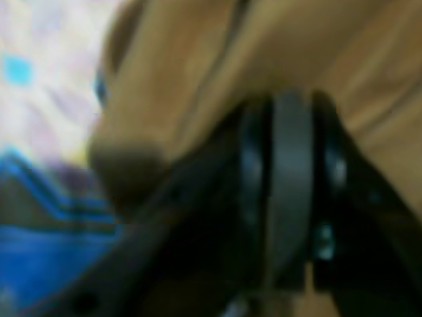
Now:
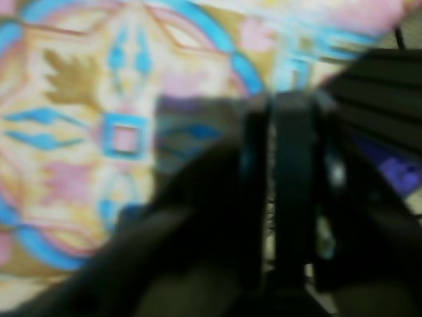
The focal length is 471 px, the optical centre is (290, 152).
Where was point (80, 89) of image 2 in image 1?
out of view
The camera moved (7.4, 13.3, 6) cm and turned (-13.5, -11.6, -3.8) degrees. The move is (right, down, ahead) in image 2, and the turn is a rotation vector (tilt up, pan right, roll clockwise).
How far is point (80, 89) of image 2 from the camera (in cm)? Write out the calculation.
Match in image 1: out of view, so can't triangulate
Depth by eye: about 13.8 cm
